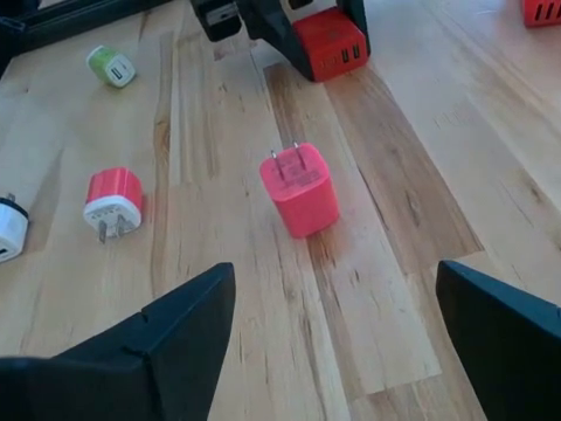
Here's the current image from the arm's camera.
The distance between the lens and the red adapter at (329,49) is 29 centimetres.
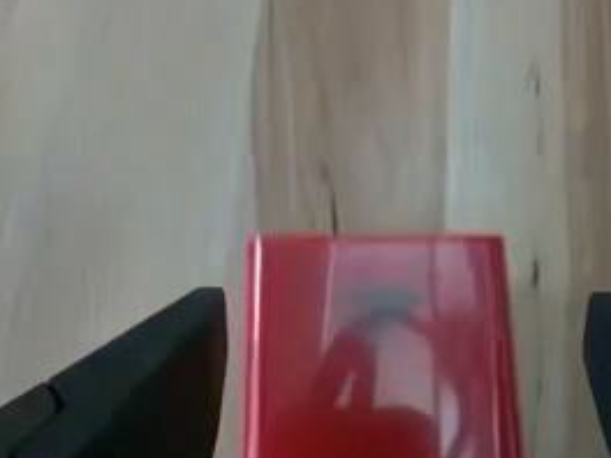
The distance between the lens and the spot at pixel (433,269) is 13 centimetres.
